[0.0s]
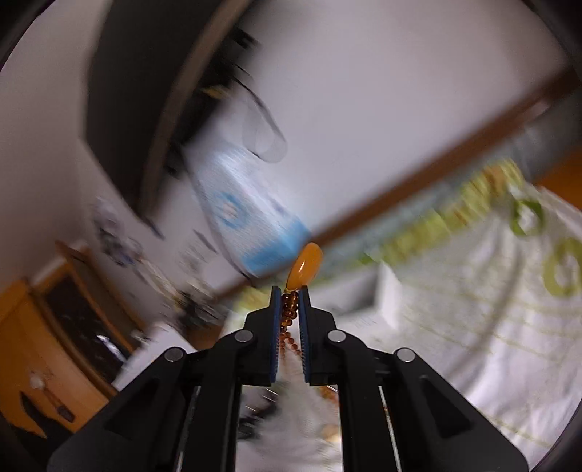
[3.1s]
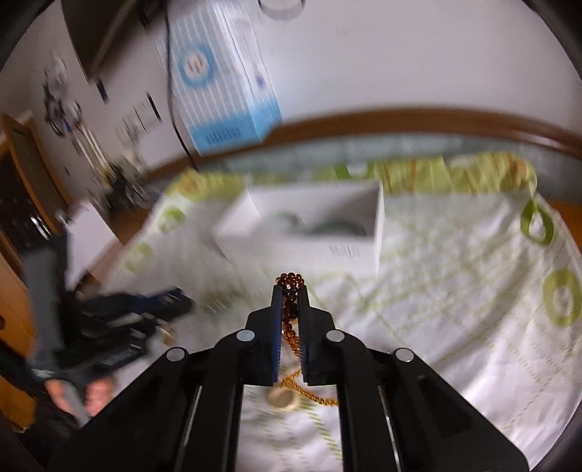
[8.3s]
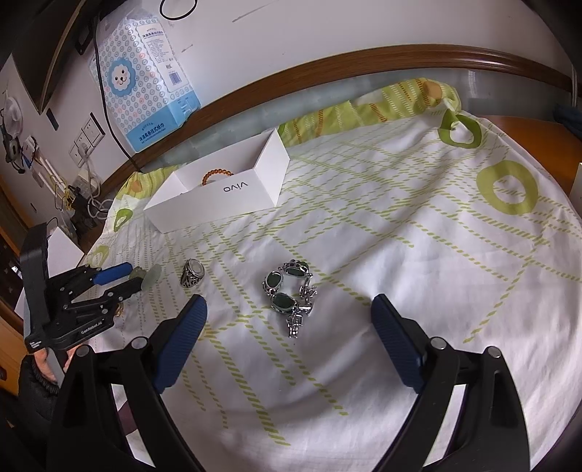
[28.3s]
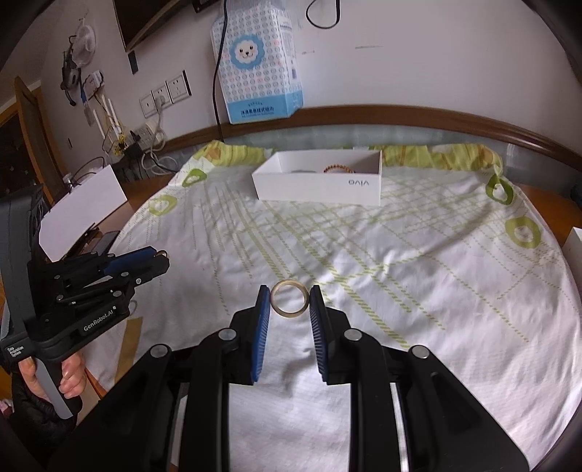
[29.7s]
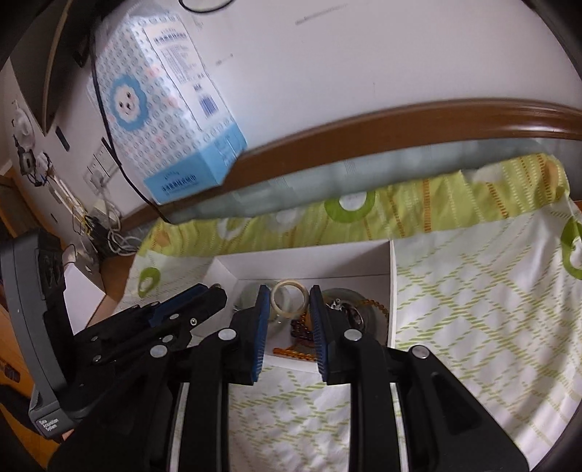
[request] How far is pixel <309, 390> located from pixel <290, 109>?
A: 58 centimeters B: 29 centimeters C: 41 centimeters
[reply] B: 29 centimeters
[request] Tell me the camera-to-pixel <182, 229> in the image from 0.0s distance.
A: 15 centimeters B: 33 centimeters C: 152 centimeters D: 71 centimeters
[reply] D: 71 centimeters
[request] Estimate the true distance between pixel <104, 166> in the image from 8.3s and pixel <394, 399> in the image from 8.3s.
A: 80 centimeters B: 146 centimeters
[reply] A: 80 centimeters
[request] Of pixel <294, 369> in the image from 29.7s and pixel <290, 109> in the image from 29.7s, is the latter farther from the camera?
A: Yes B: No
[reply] A: Yes
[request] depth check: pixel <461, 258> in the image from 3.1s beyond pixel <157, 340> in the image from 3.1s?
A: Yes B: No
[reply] B: No
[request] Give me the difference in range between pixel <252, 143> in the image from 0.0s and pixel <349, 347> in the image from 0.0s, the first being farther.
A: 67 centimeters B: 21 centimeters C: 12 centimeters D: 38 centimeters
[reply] D: 38 centimeters
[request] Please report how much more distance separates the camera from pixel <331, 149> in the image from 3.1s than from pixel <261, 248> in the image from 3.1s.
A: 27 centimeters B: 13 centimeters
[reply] B: 13 centimeters
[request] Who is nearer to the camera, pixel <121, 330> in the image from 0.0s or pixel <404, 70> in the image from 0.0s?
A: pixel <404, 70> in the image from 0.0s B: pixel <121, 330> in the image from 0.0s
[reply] A: pixel <404, 70> in the image from 0.0s
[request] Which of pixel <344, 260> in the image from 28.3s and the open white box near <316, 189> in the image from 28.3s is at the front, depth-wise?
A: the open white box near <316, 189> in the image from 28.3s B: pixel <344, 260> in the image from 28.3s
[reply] B: pixel <344, 260> in the image from 28.3s
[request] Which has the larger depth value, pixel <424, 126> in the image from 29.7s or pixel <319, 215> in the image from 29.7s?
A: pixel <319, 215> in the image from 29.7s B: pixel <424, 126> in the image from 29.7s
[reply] A: pixel <319, 215> in the image from 29.7s
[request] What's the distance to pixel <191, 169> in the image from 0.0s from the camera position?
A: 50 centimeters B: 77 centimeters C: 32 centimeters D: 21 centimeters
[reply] A: 50 centimeters
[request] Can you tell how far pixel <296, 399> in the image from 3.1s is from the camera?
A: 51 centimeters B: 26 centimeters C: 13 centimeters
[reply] C: 13 centimeters
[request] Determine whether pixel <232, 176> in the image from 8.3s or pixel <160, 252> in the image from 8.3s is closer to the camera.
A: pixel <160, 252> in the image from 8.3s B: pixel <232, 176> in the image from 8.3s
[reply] B: pixel <232, 176> in the image from 8.3s
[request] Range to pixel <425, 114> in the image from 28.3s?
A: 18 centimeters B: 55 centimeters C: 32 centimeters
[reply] C: 32 centimeters
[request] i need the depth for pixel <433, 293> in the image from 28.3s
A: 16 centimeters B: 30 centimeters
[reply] A: 16 centimeters
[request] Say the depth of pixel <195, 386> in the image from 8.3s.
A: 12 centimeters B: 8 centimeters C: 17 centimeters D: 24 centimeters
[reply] A: 12 centimeters
